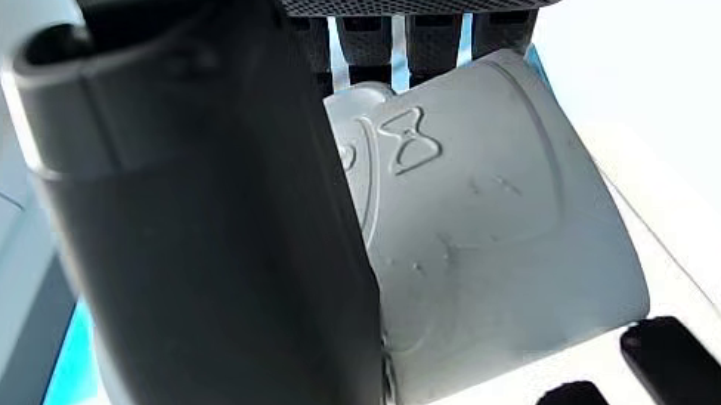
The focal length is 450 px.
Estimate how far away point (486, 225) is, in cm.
9.6
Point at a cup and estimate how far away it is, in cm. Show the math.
Location: (477, 213)
Edges: (449, 71), (529, 360)
Span in the image = √((529 − 449)² + (360 − 71)²) = 300 px
Physical span ≈ 6.8 cm
Depth = focal length × physical span ÷ span in the image = 450 × 6.8 ÷ 300 = 10.2 cm
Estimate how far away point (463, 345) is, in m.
0.090
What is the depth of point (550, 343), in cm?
9.0
